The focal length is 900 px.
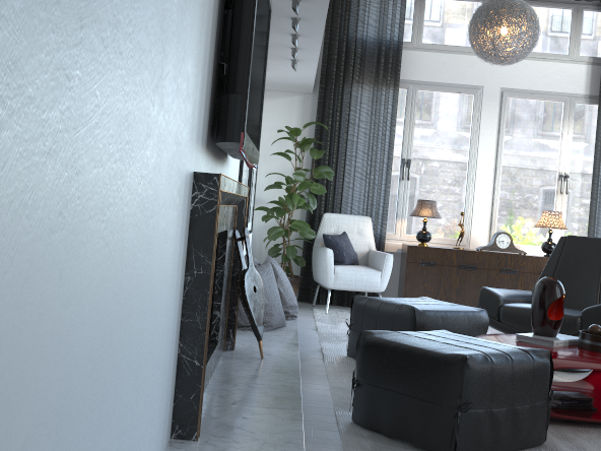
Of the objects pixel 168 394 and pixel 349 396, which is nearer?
pixel 168 394

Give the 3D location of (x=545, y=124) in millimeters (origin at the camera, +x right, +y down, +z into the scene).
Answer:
(2217, -917, 8219)

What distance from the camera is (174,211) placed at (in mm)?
2207

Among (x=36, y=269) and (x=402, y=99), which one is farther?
(x=402, y=99)

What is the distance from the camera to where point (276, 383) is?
11.6 feet

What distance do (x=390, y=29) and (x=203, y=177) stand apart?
5851 mm

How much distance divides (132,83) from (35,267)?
57 centimetres

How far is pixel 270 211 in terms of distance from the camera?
7640 millimetres

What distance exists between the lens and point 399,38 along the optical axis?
8.03 meters

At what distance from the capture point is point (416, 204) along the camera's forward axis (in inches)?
309

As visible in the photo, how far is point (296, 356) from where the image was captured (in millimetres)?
4222

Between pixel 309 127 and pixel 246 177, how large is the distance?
10.2 ft

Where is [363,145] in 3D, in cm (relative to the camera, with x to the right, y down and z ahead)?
(56, -71, 803)

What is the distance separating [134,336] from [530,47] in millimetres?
5378

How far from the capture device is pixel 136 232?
1686mm

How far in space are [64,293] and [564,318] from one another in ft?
15.1

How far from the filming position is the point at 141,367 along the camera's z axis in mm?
1904

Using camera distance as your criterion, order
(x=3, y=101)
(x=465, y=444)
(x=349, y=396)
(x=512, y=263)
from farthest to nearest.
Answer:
(x=512, y=263), (x=349, y=396), (x=465, y=444), (x=3, y=101)

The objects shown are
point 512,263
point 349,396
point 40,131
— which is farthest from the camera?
point 512,263

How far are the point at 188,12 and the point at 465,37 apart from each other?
6.43 meters

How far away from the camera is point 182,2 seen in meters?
2.02

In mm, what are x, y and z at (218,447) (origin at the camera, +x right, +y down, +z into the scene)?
(-230, 621, 2532)

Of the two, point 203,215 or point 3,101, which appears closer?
point 3,101
